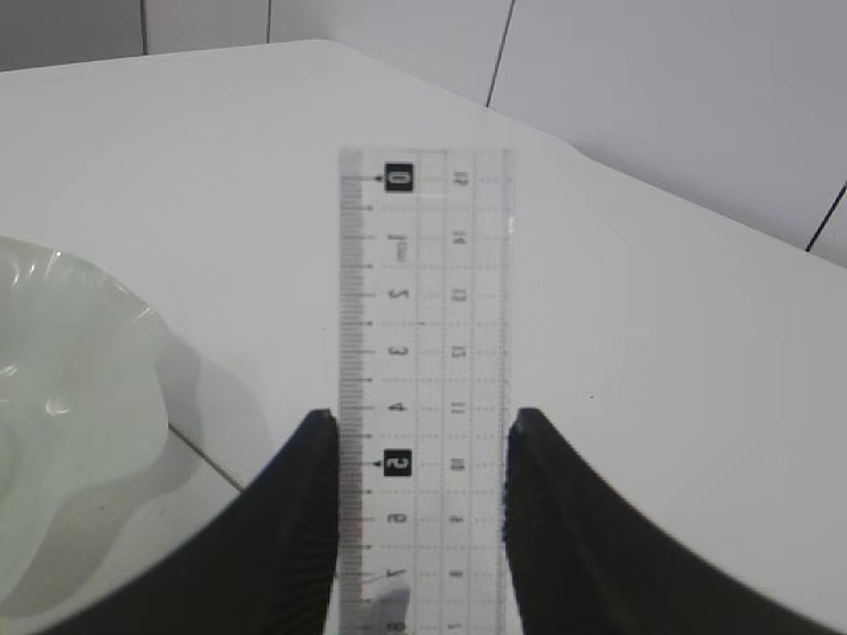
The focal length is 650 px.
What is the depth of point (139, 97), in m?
0.651
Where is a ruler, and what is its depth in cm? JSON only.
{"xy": [424, 265], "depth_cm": 12.1}
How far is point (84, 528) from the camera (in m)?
0.268
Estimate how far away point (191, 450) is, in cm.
31.2
